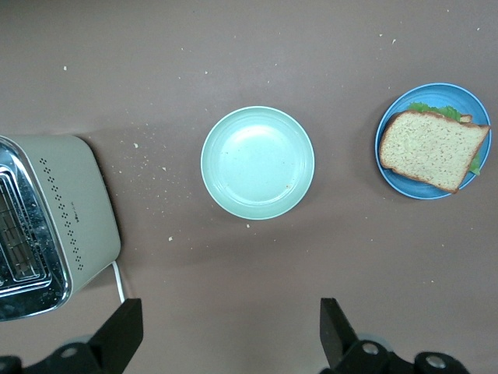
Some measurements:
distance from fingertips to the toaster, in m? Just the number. 0.342
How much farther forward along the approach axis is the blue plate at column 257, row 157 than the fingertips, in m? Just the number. 0.387
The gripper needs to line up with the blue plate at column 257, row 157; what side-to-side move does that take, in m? right by 0.020
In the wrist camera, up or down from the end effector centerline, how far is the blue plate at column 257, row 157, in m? up by 0.087
